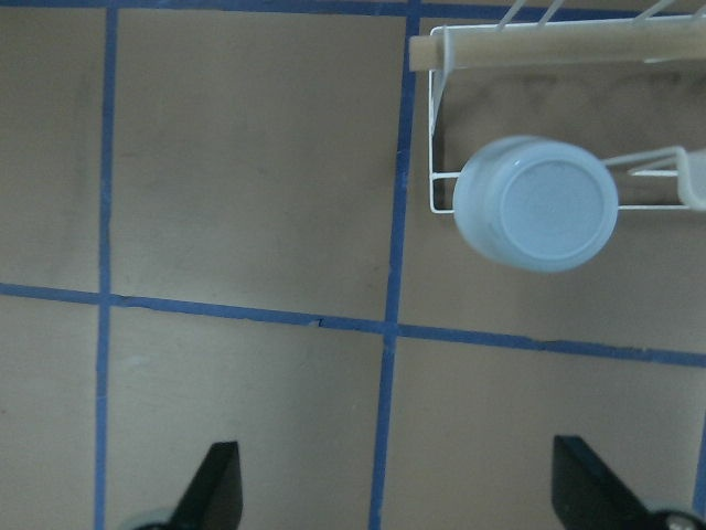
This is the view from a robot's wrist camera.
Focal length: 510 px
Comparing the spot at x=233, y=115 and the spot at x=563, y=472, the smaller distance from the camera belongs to the spot at x=563, y=472.
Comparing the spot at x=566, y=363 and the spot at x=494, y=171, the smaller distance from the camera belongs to the spot at x=494, y=171.
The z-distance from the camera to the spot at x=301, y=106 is 38.9 centimeters.
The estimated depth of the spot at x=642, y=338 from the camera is 37.2 centimeters.
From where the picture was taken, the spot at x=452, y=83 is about 37.3 centimeters away.
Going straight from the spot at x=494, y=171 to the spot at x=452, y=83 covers 16.5 centimeters.
